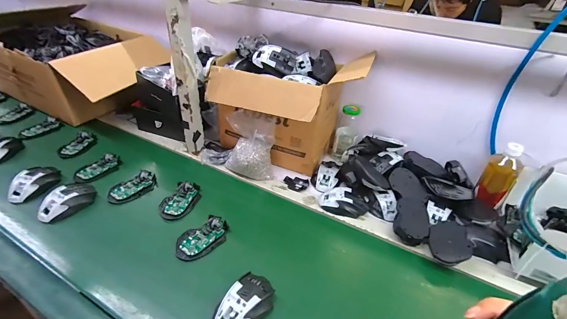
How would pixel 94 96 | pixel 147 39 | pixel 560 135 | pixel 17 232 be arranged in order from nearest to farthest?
pixel 17 232 < pixel 560 135 < pixel 94 96 < pixel 147 39

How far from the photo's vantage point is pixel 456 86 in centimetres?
73.5

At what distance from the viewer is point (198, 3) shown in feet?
3.147

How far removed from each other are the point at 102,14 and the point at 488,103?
1445 mm

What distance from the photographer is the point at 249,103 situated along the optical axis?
0.713 m

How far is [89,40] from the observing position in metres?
1.041

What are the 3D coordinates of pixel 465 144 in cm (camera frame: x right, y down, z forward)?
(46.0, -3.7, 74.2)

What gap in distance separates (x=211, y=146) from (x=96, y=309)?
0.514 meters

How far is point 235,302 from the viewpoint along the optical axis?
0.477 m

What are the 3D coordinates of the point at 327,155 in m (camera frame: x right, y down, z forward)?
(0.135, -0.013, 0.896)

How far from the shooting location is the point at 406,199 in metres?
0.706

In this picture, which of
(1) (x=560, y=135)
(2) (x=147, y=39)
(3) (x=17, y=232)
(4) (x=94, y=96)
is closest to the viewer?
(3) (x=17, y=232)

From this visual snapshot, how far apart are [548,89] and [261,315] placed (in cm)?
72.7

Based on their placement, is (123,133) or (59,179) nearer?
(59,179)

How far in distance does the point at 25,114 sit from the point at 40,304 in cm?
74.7

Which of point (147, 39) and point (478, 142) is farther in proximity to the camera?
point (147, 39)

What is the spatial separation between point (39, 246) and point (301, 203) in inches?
21.55

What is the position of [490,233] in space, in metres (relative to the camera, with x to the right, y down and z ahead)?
(0.442, 0.159, 0.628)

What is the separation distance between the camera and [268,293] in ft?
1.655

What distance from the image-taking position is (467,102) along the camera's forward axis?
725 millimetres

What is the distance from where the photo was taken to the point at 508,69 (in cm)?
63.6

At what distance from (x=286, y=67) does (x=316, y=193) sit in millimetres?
323

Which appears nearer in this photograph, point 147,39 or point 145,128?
point 145,128
